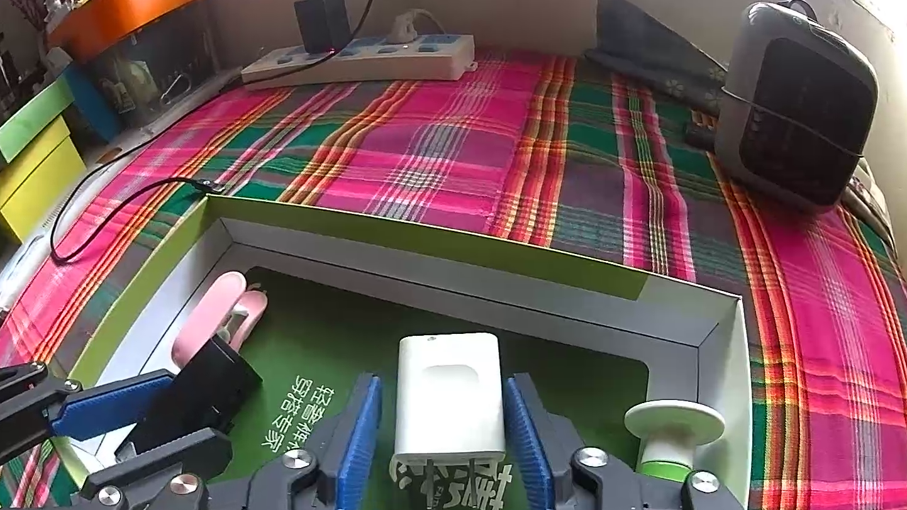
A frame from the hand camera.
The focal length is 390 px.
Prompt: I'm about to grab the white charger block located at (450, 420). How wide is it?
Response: 1.2 in

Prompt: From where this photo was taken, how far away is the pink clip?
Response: 5.3 in

